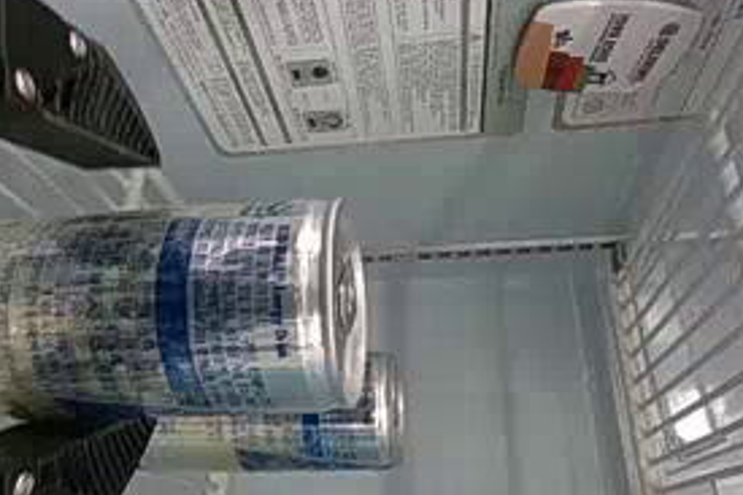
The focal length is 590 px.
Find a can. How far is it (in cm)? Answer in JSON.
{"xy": [128, 315], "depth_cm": 12.6}
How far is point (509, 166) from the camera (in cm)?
33.1
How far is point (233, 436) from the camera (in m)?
0.250
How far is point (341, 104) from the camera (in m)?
0.288
